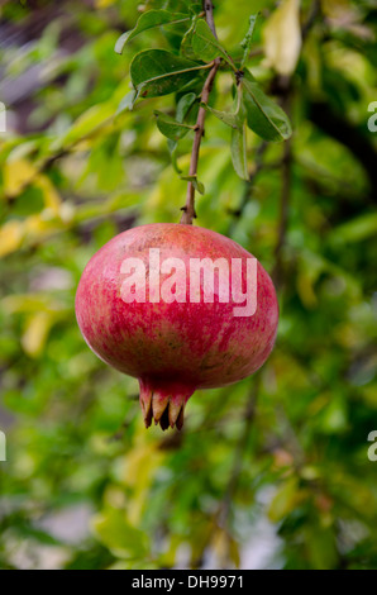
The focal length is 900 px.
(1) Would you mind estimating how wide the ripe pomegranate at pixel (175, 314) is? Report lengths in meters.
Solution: 0.078 m
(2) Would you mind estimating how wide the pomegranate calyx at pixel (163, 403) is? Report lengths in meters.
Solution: 0.022 m
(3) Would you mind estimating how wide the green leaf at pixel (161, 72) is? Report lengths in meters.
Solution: 0.019 m
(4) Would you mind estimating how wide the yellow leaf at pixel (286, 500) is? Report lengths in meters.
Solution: 0.017 m
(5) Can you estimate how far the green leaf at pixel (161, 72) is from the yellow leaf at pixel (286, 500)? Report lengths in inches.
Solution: 15.1 in
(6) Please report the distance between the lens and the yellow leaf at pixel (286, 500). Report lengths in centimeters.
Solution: 65.8 cm
